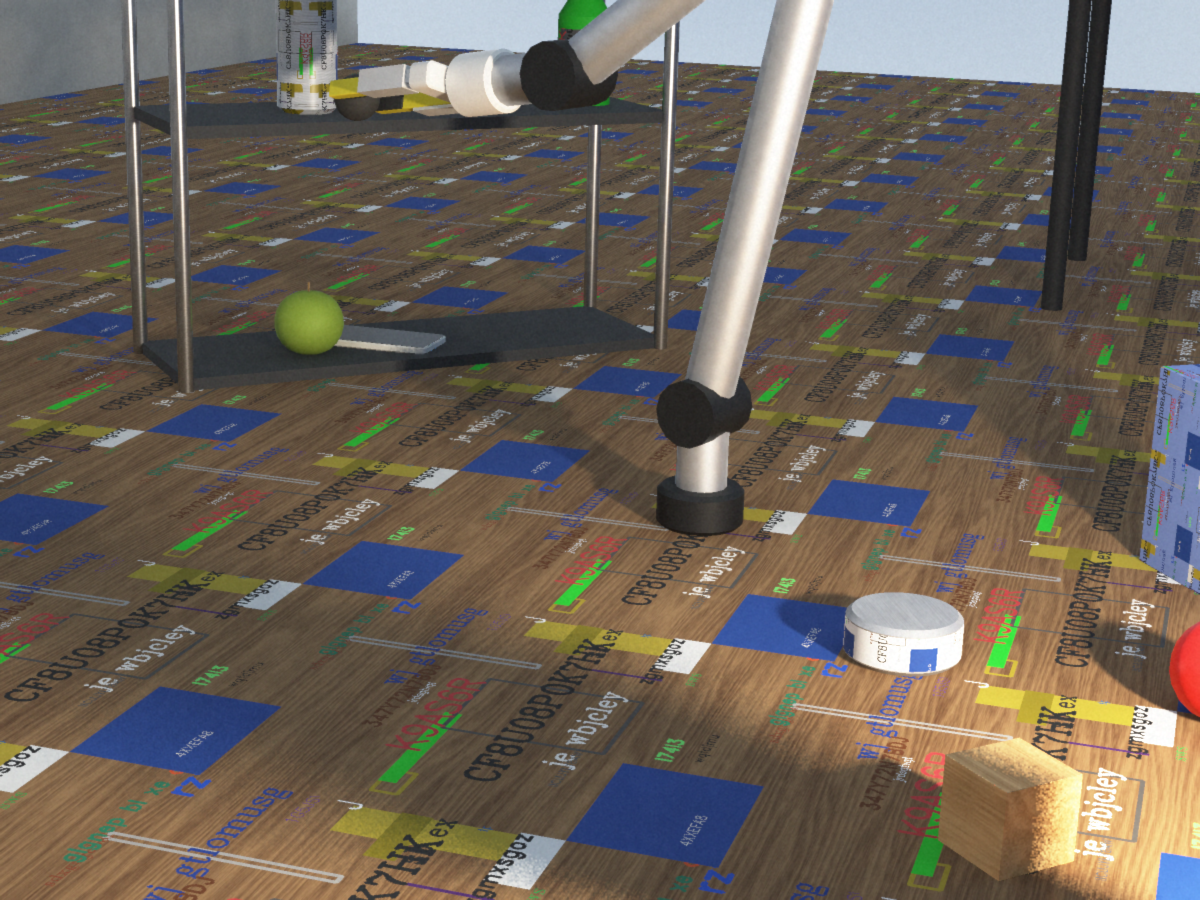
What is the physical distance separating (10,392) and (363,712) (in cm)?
91.4

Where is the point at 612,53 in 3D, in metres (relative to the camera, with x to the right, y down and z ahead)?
(0.010, -0.327, 1.648)

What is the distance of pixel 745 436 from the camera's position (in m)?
2.009

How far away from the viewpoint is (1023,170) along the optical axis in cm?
388.9

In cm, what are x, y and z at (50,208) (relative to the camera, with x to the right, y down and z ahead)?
(-86.8, -38.1, 316.0)

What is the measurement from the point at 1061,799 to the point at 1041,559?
55.2 cm

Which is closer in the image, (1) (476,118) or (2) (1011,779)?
(2) (1011,779)

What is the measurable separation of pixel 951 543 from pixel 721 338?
267 millimetres

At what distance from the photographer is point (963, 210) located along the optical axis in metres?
3.404

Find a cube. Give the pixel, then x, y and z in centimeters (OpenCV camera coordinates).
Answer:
[1009,808], at (23.0, 20.1, 112.3)

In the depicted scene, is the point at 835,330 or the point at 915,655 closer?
the point at 915,655

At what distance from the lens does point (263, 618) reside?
4.895 feet

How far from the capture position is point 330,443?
1.942m

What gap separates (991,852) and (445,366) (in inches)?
48.05

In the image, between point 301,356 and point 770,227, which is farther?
point 301,356

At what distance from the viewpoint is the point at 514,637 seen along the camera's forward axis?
4.823ft

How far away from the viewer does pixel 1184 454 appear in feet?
5.273

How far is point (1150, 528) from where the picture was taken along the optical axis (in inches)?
65.31
